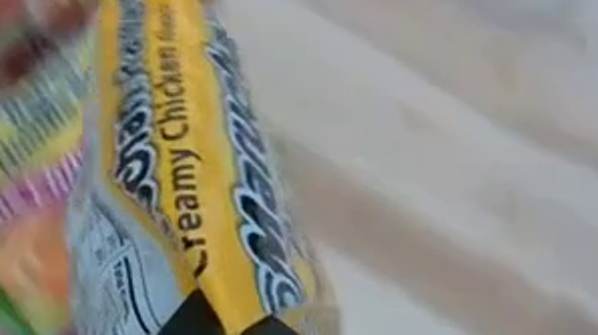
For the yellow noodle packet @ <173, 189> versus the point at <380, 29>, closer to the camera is the yellow noodle packet @ <173, 189>.
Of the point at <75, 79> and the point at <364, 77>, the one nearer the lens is the point at <75, 79>.
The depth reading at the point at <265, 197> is 4.7 inches.
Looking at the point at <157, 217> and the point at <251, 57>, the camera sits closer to the point at <157, 217>.
